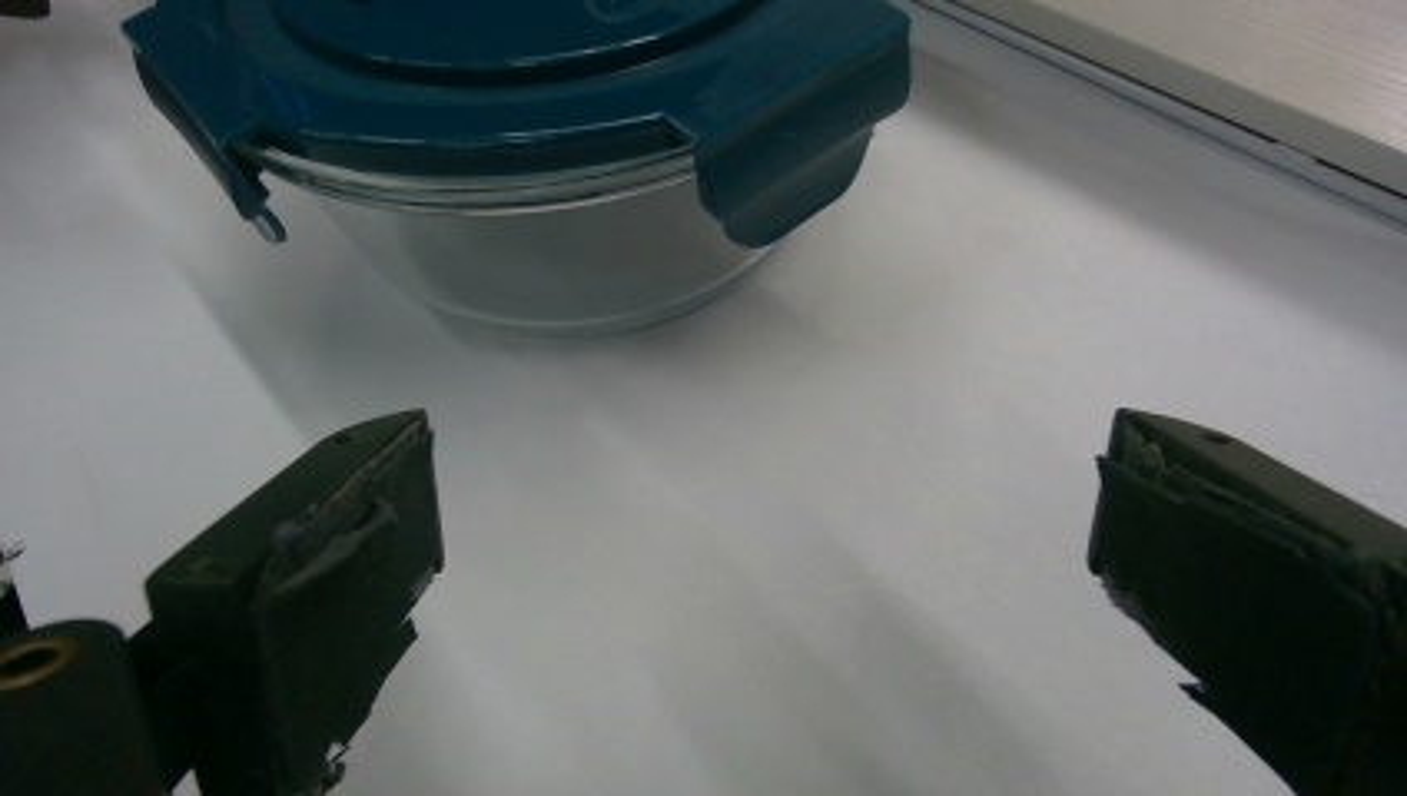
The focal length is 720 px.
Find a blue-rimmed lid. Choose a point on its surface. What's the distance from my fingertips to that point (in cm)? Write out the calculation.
Where the fingertips would meet: at (759, 439), depth ≈ 11.2 cm
Blue-rimmed lid: at (389, 87), depth ≈ 12.2 cm
Ahead = object depth - fingertip depth = 12.2 - 11.2 = 1.0 cm
Right of the fingertips ≈ -6.2 cm
Down from the fingertips ≈ -5.9 cm
Straight-line distance = sqrt(ahead^2 + right^2 + down^2) = sqrt(1.0^2 + (-6.2)^2 + (-5.9)^2) = 8.6 cm
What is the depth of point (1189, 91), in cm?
20.2
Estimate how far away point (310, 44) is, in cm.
13.0
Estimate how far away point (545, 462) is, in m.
0.156
